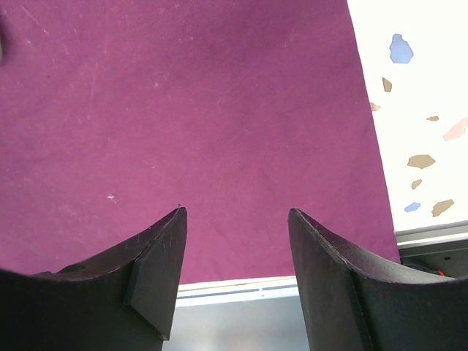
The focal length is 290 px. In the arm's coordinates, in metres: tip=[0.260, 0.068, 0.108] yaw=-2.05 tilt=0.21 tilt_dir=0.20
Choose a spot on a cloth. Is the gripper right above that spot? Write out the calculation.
Cloth: pixel (221, 109)
Going straight down, the gripper lands at: (254, 119)
Offset right in the picture ≈ -0.025 m
Offset up in the picture ≈ 0.007 m
Picture right, in the arm's axes = (cos(yaw), sin(yaw)) = (cos(-2.05), sin(-2.05)) = (-0.461, -0.887)
Picture up, in the arm's axes = (-sin(yaw), cos(yaw)) = (0.887, -0.461)
Move = offset right × picture right + offset up × picture up = -0.025 × (-0.461, -0.887) + 0.007 × (0.887, -0.461) = (0.018, 0.019) m
Goal = tip + move = (0.260, 0.068) + (0.018, 0.019) = (0.278, 0.087) m
Length of the move = √(0.018² + 0.019²) = 0.026 m
Lined up (within 0.02 m)? 0.026 ≥ 0.02, so no
